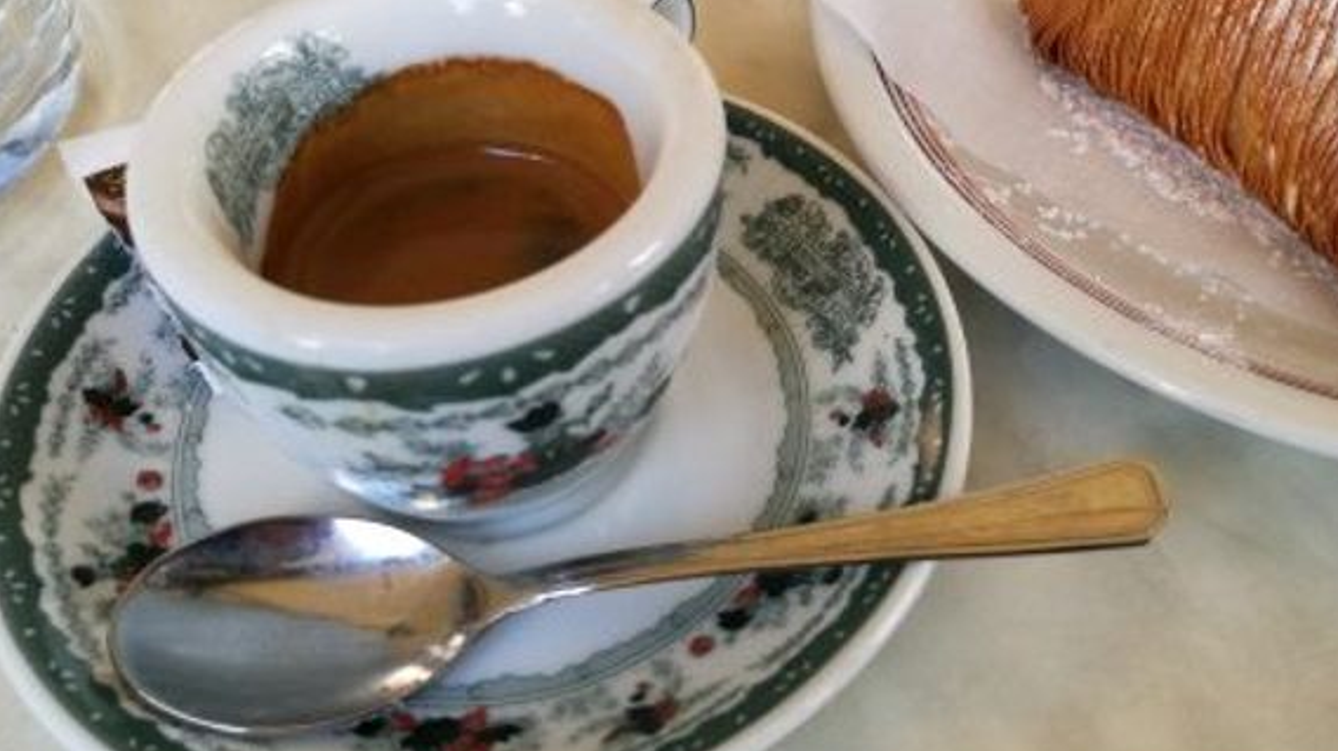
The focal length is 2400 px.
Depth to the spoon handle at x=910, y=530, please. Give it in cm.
It's 28.6 centimeters away.
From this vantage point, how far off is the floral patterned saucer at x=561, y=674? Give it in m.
Depth: 0.285 meters.
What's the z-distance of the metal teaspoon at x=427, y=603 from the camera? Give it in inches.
Maybe 11.3 inches.
